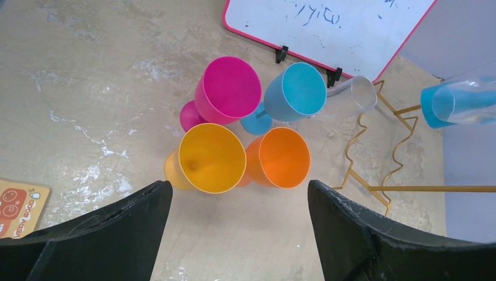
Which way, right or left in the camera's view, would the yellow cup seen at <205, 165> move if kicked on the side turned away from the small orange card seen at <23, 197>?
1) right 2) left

2)

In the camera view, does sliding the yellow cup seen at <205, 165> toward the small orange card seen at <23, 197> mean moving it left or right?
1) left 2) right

1)

